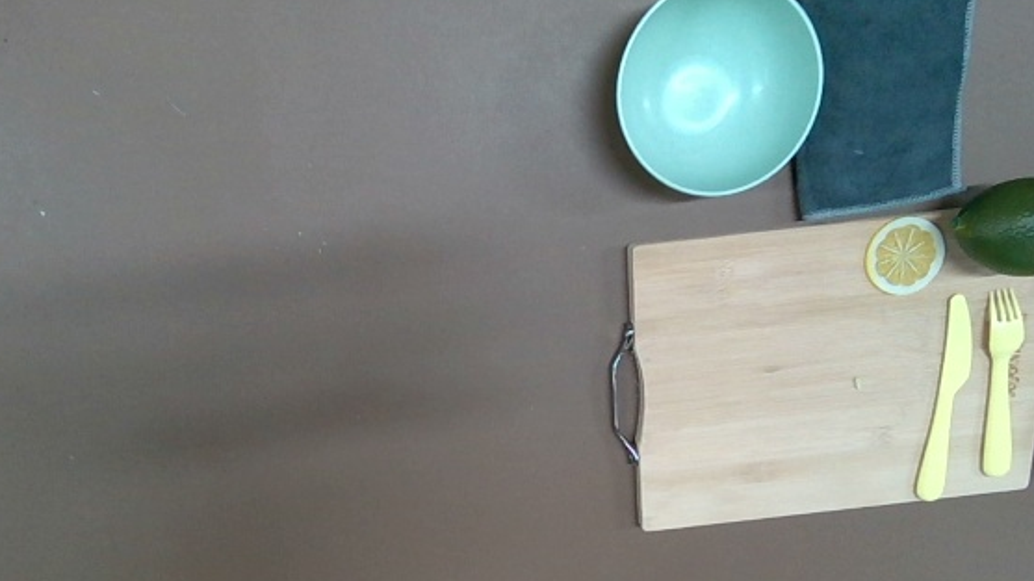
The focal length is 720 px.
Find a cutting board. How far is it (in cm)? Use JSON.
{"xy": [789, 375], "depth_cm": 55.9}
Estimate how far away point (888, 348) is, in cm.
55.5
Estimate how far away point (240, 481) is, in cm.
58.0
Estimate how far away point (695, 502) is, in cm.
58.9
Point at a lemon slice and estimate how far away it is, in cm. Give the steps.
Position in the image: (906, 251)
Endpoints: (865, 256), (943, 256)
Size in pixels = 943 - 865 = 78 px
Physical size ~ 5.9 cm
Distance from the camera = focal length * physical size / size in pixels = 720 * 5.9 / 78 = 54.5 cm
